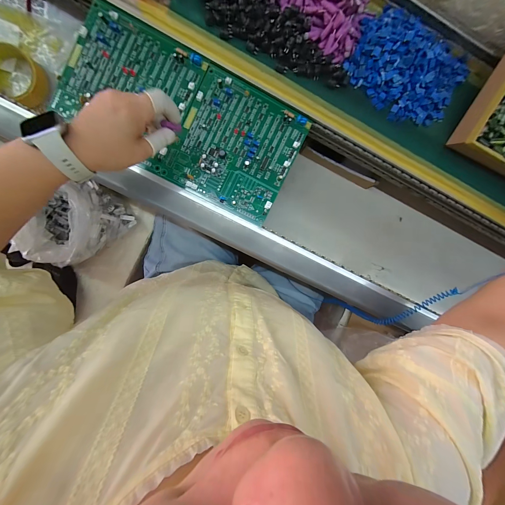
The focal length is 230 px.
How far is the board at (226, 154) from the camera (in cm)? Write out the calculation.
Endpoints: (261, 92), (208, 198)
True size ≈ 18.8 cm
Size in pixels = √((261 - 208)² + (198 - 92)²) = 119 px
Depth = focal length · true size / size in pixels = 230 · 18.8 / 119 = 36.3 cm
